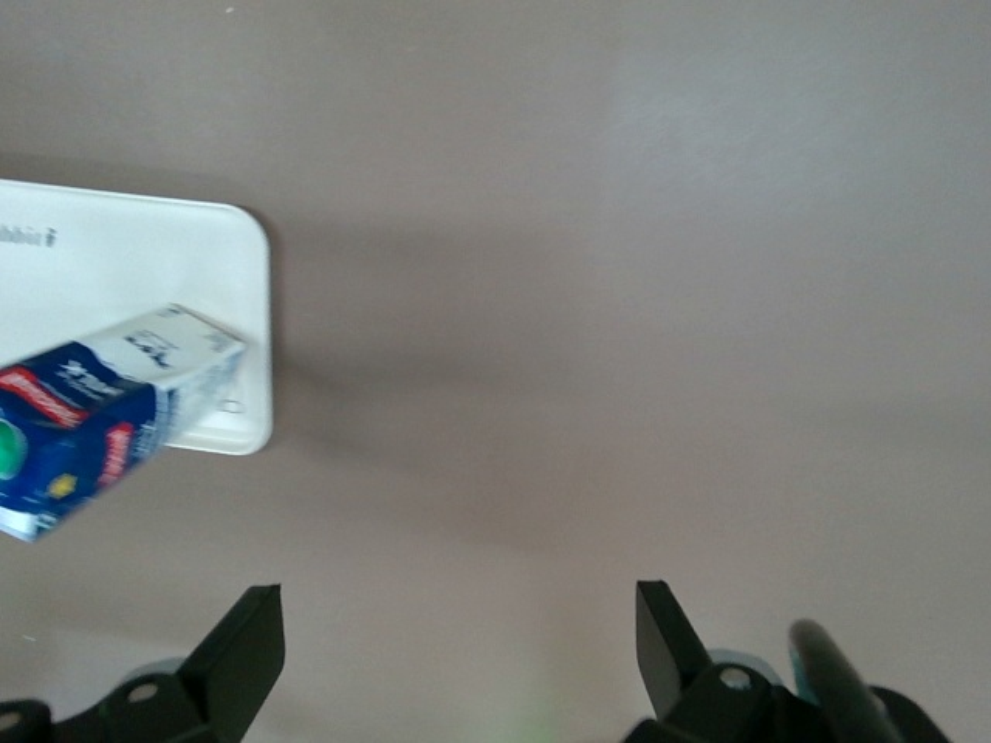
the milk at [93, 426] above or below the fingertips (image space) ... above
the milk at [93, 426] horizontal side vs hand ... left
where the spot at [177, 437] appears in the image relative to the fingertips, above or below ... above
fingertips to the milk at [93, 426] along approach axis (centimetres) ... 19.3
